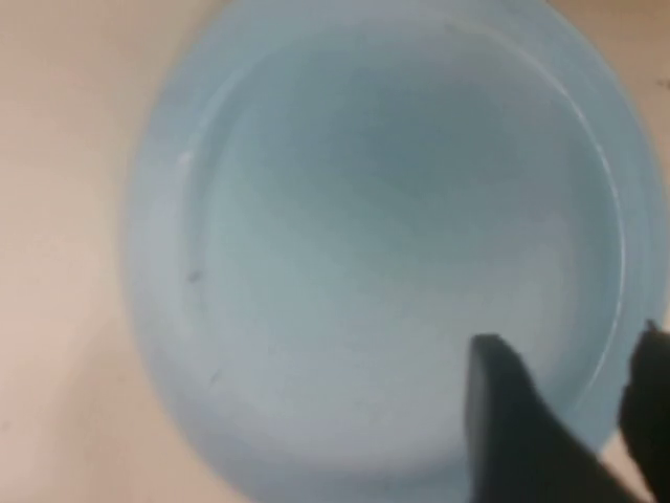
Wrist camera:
> Tell me if the point at (538,127) is beyond 30 cm from the camera. Reply YES or NO.
NO
> Distance of the plate located at (387,241) from the lens?
approx. 22.3 cm
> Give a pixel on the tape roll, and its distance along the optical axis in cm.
not visible
> Q: distance between the point at (421,467) and the point at (316,253)?
approx. 8.4 cm
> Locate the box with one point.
box not visible
